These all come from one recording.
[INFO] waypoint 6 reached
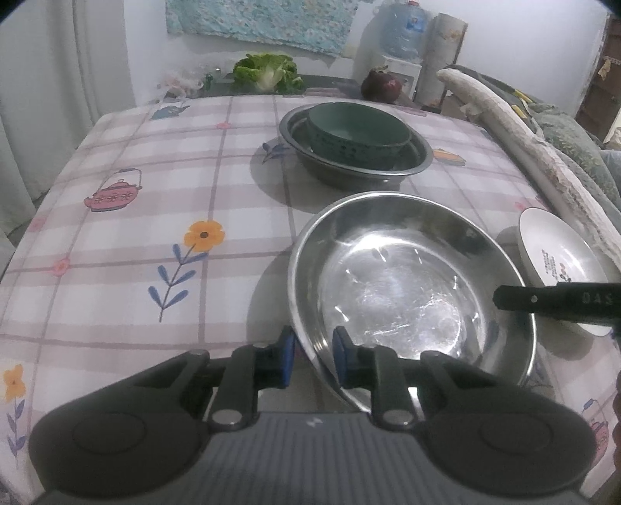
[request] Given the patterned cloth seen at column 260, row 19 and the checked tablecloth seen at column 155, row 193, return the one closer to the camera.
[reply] The checked tablecloth.
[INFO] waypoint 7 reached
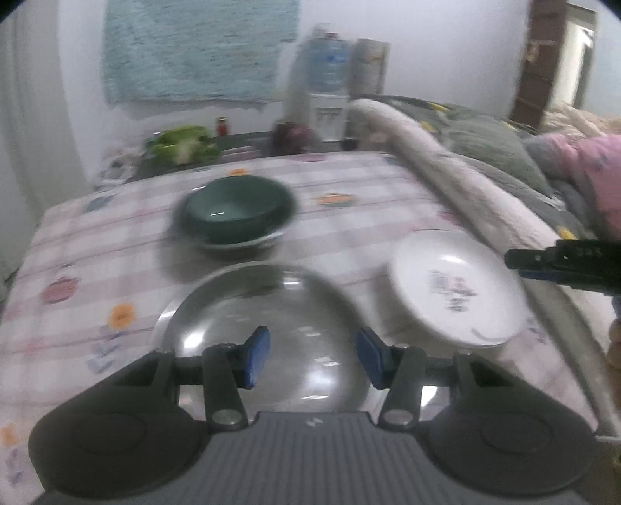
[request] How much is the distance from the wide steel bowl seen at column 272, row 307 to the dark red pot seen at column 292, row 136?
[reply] 52.1 centimeters.
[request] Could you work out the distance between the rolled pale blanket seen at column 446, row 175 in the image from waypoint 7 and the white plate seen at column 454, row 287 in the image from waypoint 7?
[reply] 29.0 centimeters.
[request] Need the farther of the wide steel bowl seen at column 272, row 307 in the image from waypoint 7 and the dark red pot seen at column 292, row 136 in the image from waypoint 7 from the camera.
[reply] The dark red pot.
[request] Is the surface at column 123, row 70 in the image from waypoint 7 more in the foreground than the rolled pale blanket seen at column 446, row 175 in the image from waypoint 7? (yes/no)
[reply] No.
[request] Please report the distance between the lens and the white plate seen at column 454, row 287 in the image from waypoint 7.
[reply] 32.7 centimeters.
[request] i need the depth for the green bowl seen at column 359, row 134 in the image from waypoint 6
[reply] 33.0 centimeters.
